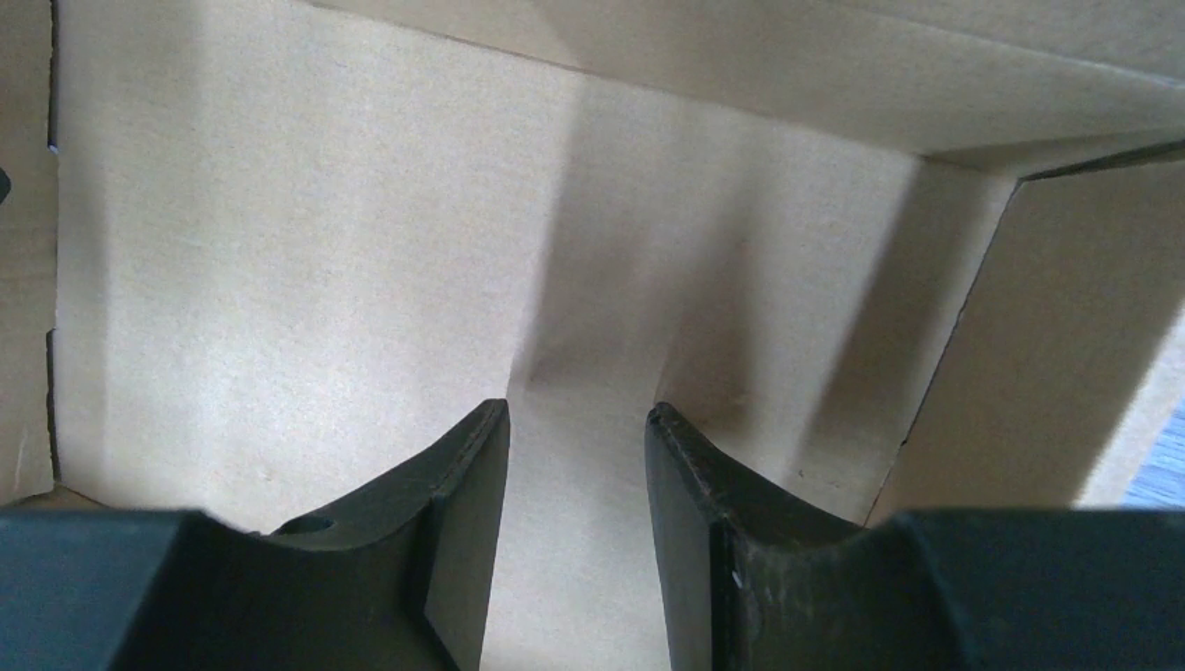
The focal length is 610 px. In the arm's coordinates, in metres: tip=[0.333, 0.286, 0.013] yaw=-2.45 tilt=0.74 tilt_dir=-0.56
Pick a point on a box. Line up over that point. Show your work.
Box: at (800, 215)
Spot straight below the gripper: (577, 411)
Gap right in the picture ≈ 0.050 m
Gap up in the picture ≈ 0.048 m
Picture right, in the arm's axes = (cos(yaw), sin(yaw)) = (cos(-2.45), sin(-2.45)) = (-0.770, -0.638)
Picture up, in the arm's axes = (-sin(yaw), cos(yaw)) = (0.638, -0.770)
Move = gap right * picture right + gap up * picture up = 0.050 * (-0.770, -0.638) + 0.048 * (0.638, -0.770) = (-0.008, -0.069) m
New position = tip + move = (0.333, 0.286) + (-0.008, -0.069) = (0.325, 0.217) m
Length of the move = sqrt((-0.008)^2 + (-0.069)^2) = 0.069 m
Lined up before moving (within 0.02 m)? 0.069 >= 0.02, so no
